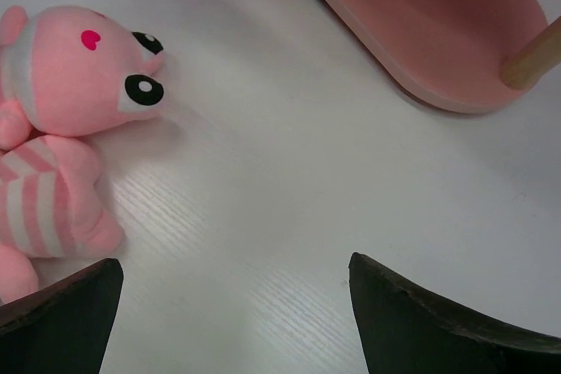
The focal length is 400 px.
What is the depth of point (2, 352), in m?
0.08
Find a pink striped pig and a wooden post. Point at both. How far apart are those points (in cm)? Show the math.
Pink striped pig: pixel (67, 73), depth ≈ 27.1 cm
Wooden post: pixel (544, 51), depth ≈ 32.0 cm
Offset in the image plane ≈ 36.9 cm
Depth offset = 32.0 - 27.1 = 4.9 cm
Distance = sqrt(offset in the image plane^2 + depth offset^2) = sqrt(36.9^2 + 4.9^2) = 37.2 cm
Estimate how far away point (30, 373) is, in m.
0.09
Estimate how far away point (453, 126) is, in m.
0.38
